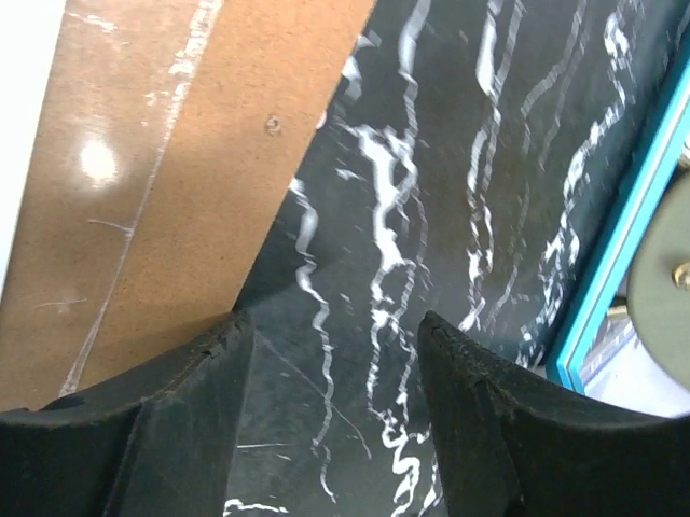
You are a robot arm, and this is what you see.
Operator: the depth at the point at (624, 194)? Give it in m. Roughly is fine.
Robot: 0.32
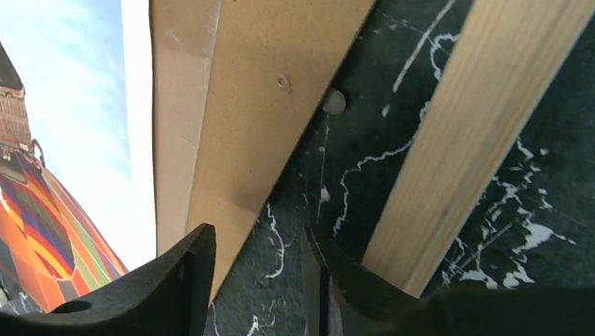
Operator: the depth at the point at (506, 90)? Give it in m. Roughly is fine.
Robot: 0.10
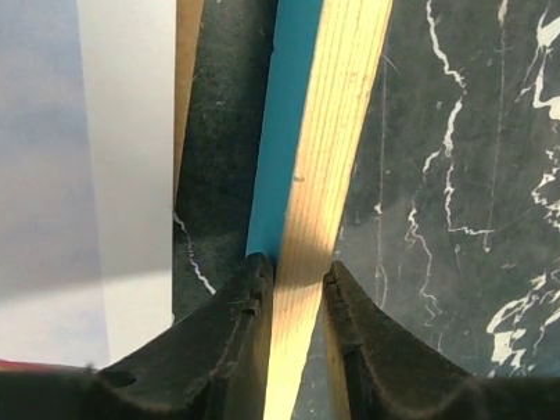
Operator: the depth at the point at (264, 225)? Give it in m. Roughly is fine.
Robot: 0.15
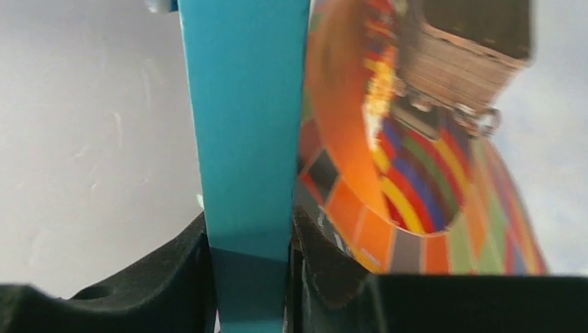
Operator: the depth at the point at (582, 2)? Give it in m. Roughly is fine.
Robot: 0.19
